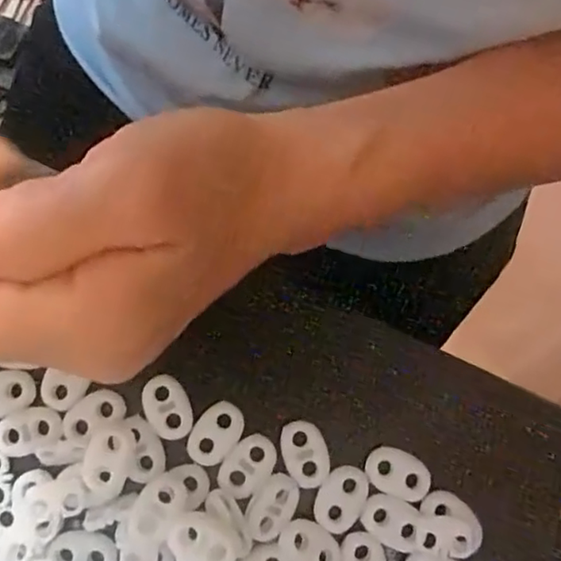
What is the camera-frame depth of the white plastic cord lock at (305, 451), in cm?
20.6
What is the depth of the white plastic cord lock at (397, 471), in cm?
20.7
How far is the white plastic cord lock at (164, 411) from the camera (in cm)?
20.9
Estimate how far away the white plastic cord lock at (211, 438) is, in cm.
20.9
